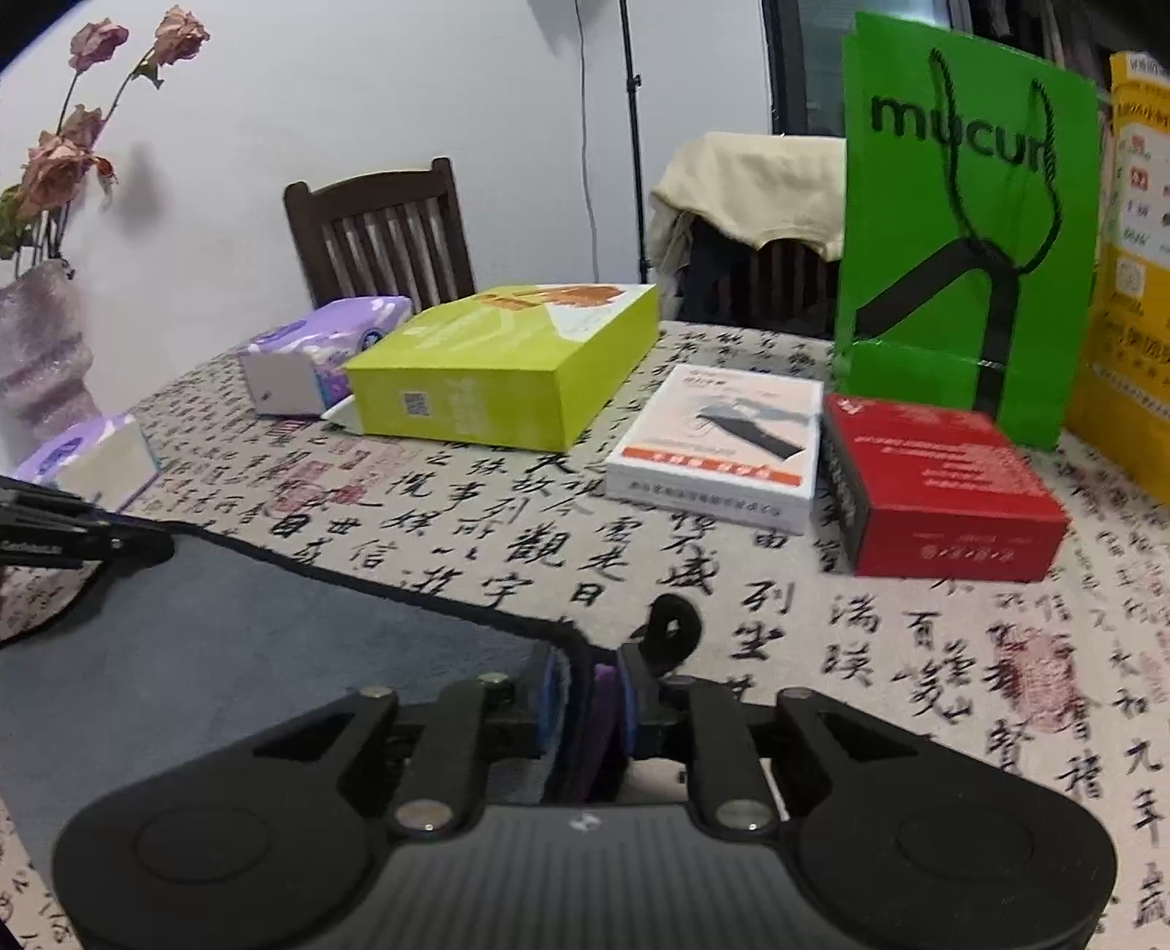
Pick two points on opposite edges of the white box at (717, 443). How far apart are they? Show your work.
Actual span ≈ 9.7 cm
Edges: (626, 430), (817, 459)
Span in pixels = √((817 − 626)² + (459 − 430)²) = 193 px
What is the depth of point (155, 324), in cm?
55.6
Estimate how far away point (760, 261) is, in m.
1.028
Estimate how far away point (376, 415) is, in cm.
33.6
